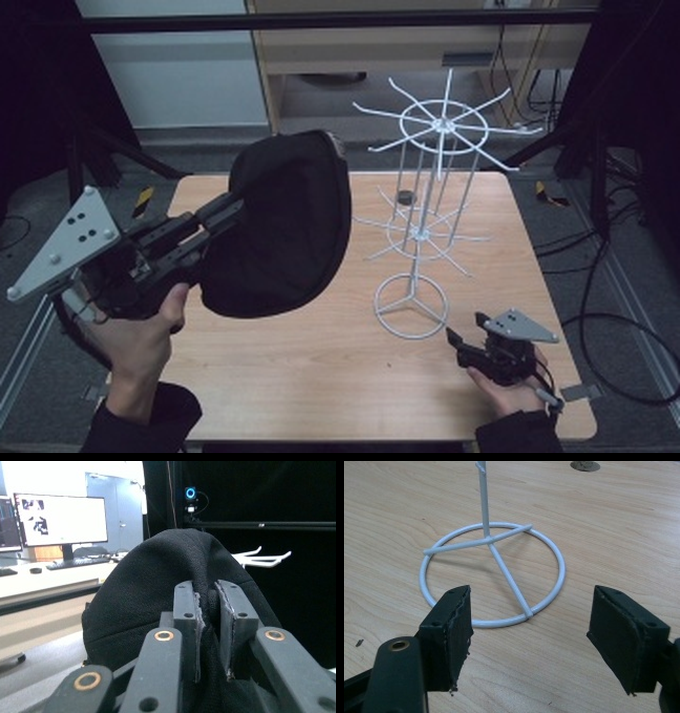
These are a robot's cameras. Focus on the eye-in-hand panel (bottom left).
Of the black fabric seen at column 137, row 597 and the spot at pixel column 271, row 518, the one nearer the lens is the black fabric seen at column 137, row 597.
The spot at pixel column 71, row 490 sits 3.90 metres from the camera.
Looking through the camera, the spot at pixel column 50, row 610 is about 1.46 metres away.
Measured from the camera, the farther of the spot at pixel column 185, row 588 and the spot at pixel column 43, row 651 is the spot at pixel column 43, row 651.
